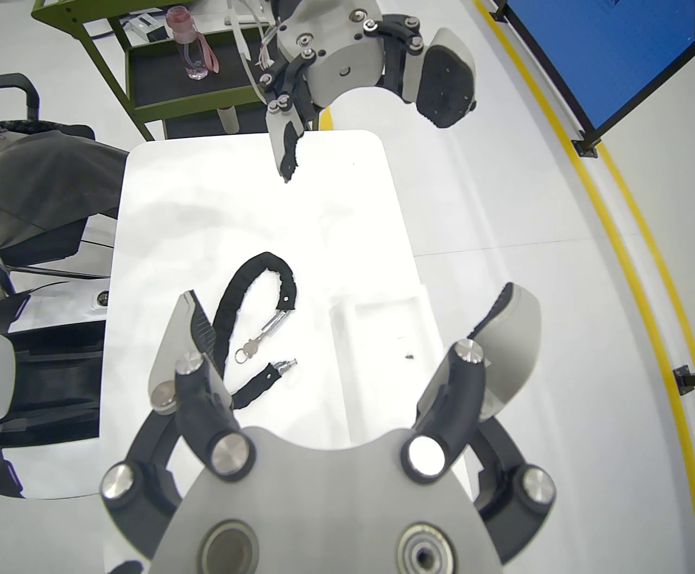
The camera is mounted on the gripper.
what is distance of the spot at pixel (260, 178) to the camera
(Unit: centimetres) It's roughly 56.9 cm from the lens.
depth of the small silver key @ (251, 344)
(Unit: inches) 18.1 in, roughly.
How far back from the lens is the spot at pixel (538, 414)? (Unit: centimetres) The spot at pixel (538, 414) sits about 106.5 cm away.
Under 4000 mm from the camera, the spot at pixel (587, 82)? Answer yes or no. Yes
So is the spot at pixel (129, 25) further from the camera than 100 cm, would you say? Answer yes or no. Yes
